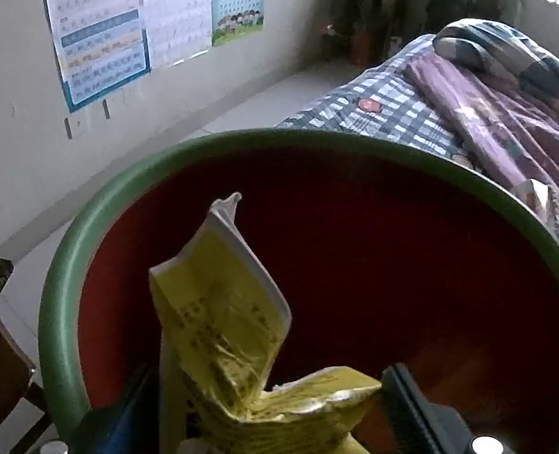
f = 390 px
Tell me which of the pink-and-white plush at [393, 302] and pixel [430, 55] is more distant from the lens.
pink-and-white plush not visible
Locate the crumpled yellow leaflet and estimate the distance from the camera (cm).
[237, 367], 9.8 centimetres
Could you estimate how far pixel [18, 197] is from the camera? Measure in cm. Leave out the unit.
115.9
